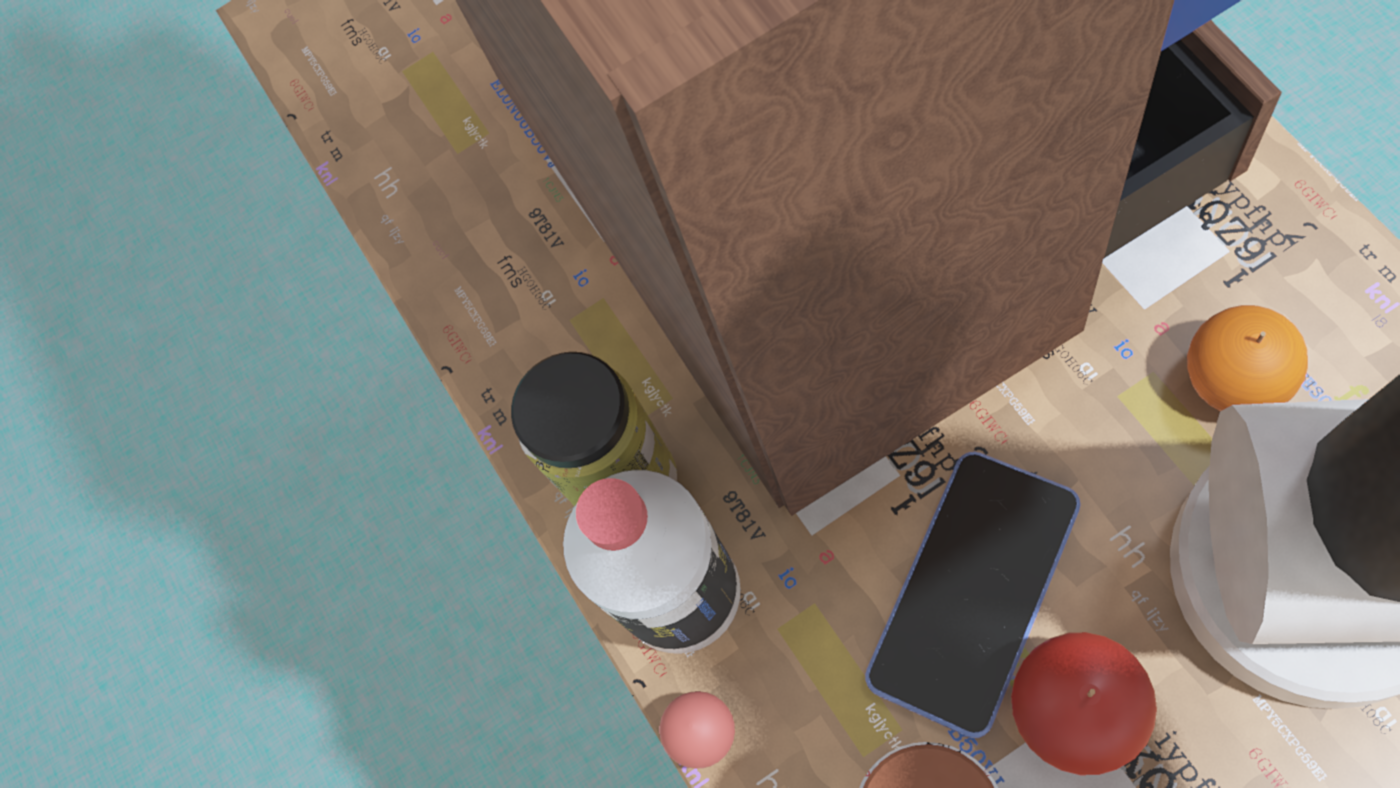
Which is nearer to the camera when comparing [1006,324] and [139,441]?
[1006,324]

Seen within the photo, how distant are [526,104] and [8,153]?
167.4cm

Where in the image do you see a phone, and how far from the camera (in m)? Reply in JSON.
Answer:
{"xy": [973, 594], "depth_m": 0.706}

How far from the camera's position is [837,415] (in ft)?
2.120

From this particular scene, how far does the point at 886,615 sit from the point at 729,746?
0.112 metres

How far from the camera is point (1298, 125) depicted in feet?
5.670

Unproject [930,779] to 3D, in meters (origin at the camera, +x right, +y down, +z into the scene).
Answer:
(0.098, 0.163, 0.556)

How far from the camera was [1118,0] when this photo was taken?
0.449 meters

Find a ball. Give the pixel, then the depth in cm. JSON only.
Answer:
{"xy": [697, 729], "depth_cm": 67.4}

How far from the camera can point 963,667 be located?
69.4 cm

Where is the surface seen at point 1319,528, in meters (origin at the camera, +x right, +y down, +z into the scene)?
(0.256, 0.056, 0.542)

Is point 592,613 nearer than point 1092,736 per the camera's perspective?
No

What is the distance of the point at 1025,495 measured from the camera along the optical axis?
0.720 metres

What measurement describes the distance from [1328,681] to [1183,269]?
24.5 cm

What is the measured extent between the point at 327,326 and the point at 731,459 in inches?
48.80

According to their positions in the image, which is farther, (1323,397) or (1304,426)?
(1323,397)

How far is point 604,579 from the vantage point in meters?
0.608

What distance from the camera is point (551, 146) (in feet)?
2.482

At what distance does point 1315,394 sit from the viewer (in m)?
0.721
